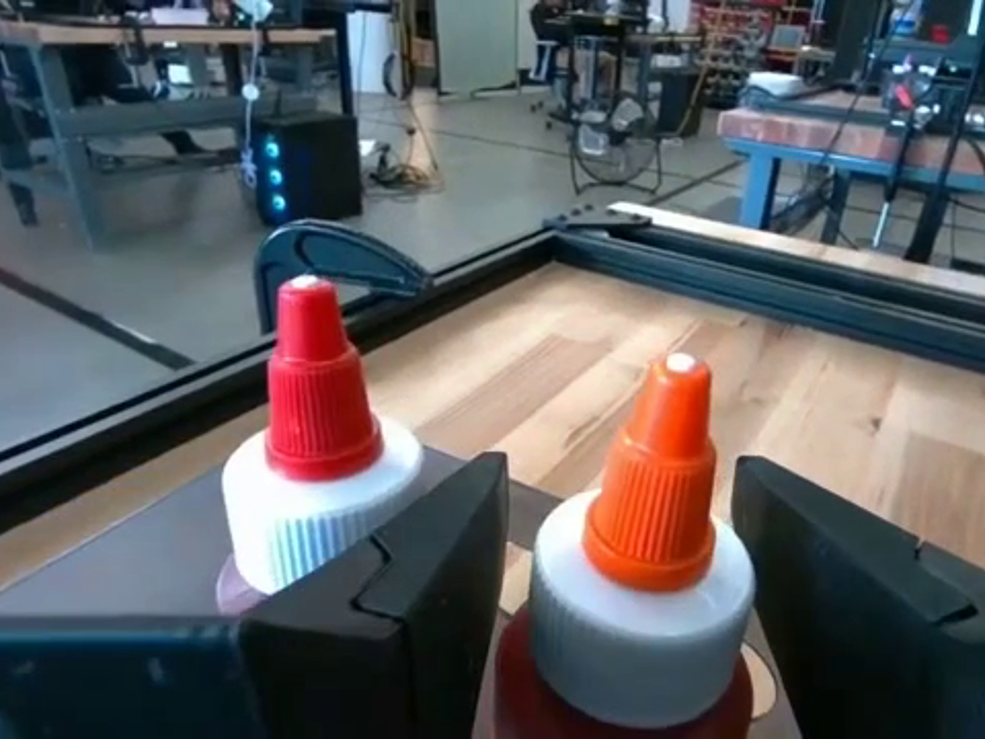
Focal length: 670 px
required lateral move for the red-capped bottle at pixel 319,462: left
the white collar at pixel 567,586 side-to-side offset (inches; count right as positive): -0.4
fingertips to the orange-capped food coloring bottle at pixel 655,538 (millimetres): 31
